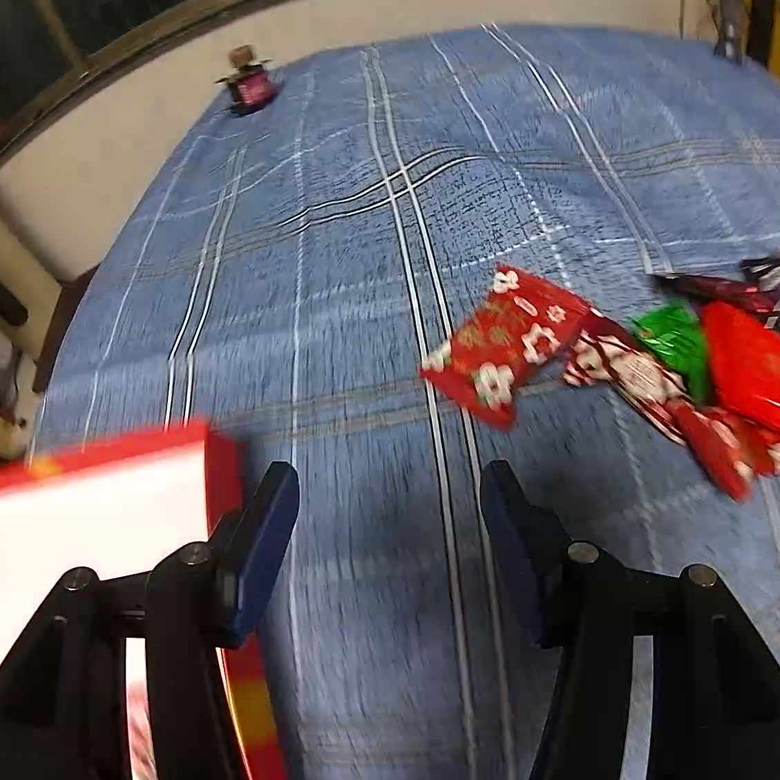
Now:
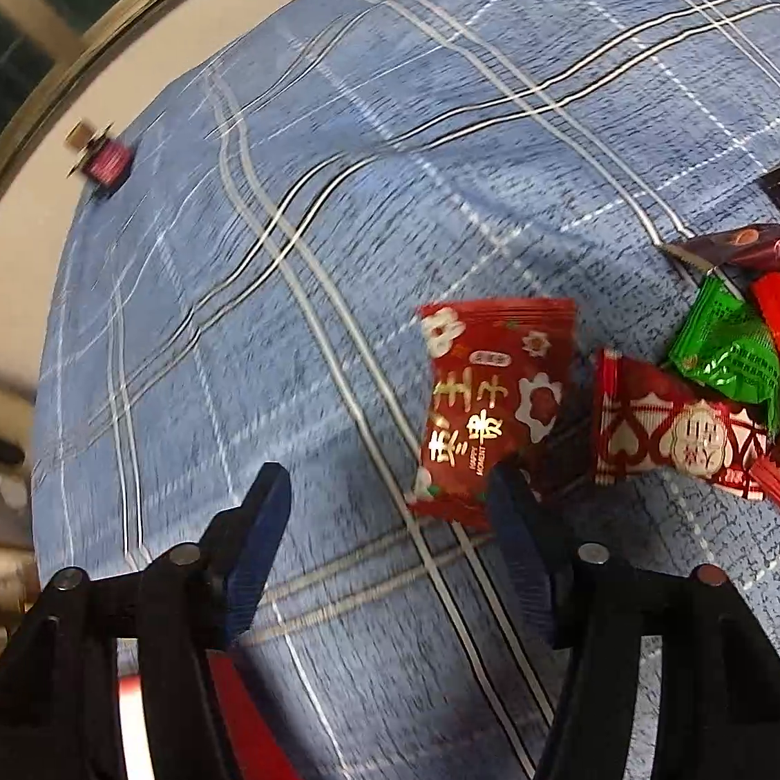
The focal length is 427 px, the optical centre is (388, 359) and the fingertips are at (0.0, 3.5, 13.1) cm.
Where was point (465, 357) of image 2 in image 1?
[510, 297]
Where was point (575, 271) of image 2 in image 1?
[588, 263]
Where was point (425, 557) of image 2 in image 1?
[431, 406]
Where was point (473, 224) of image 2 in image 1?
[534, 214]
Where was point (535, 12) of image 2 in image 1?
[626, 109]
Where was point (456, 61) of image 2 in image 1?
[559, 121]
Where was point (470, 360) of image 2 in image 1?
[513, 300]
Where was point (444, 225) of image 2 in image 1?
[516, 210]
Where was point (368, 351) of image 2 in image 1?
[436, 271]
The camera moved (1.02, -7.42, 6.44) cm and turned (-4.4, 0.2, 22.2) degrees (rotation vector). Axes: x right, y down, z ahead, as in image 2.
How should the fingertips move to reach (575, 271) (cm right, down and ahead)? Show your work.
Match in image 1: (588, 263)
Lens distortion: too large to triangulate
Depth by eye: about 14.6 cm
Right of the camera: about 7.0 cm
Down from the camera: about -3.3 cm
Offset = (right, down, depth) - fingertips = (7.0, -3.3, 14.6) - (0.0, 3.5, 13.1) = (7.0, -6.8, 1.5) cm
Between the fingers? no
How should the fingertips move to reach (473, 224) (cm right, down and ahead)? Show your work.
Match in image 1: (534, 214)
Lens distortion: too large to triangulate
Depth by eye: about 15.4 cm
Right of the camera: about 3.2 cm
Down from the camera: about -5.2 cm
Offset = (right, down, depth) - fingertips = (3.2, -5.2, 15.4) - (0.0, 3.5, 13.1) = (3.2, -8.7, 2.3) cm
Between the fingers? no
